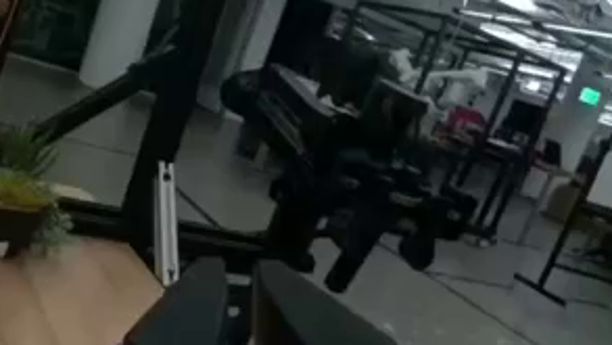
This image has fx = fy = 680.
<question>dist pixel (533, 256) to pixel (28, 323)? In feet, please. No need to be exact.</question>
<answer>16</answer>
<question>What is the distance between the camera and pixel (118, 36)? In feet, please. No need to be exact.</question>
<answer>17</answer>
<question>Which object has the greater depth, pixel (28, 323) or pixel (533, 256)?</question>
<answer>pixel (533, 256)</answer>
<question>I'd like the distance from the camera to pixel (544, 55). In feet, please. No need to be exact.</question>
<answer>17</answer>
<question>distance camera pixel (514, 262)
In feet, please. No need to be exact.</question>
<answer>17</answer>
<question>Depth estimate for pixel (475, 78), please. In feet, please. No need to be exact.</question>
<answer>16</answer>
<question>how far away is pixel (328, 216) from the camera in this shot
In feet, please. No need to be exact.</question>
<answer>3</answer>
